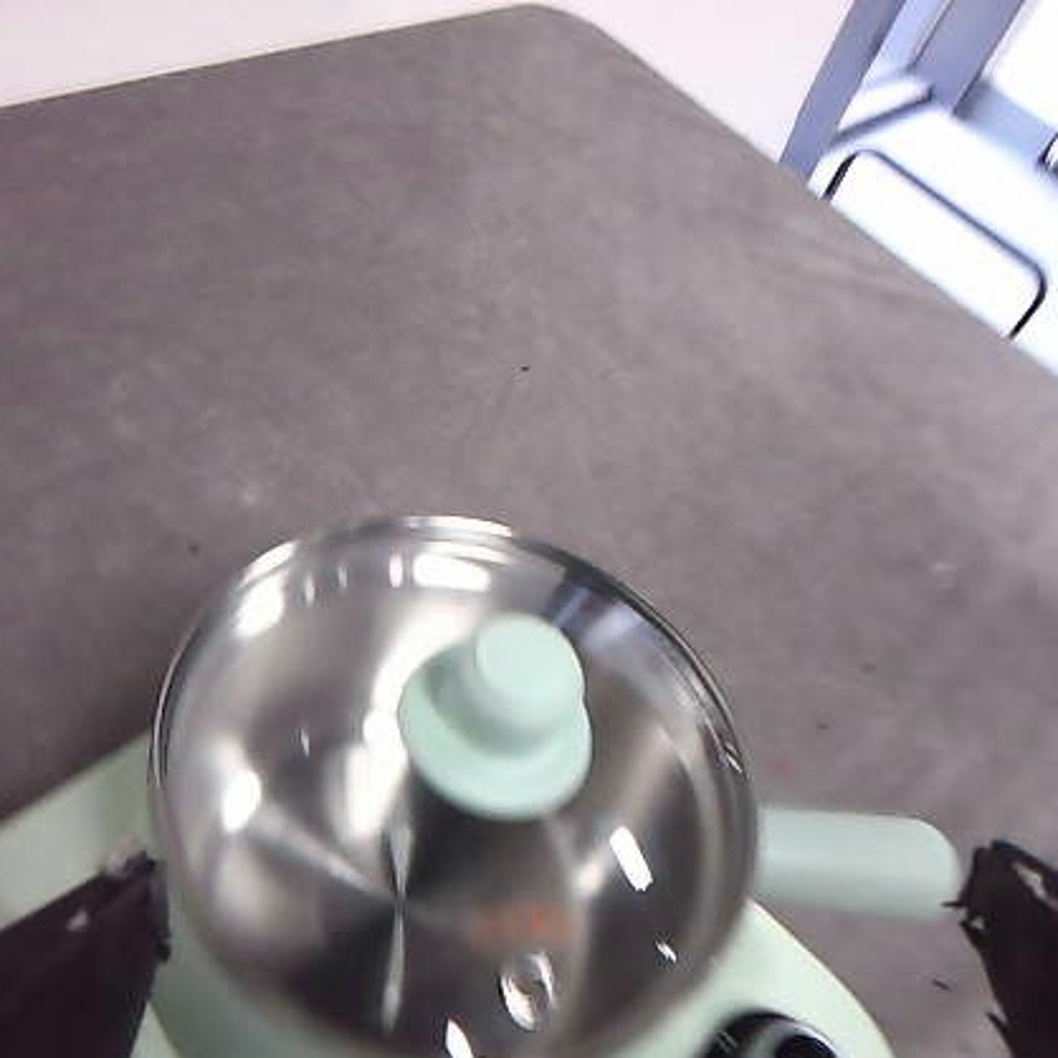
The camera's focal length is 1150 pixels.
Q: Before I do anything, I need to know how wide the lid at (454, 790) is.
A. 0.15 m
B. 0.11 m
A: A
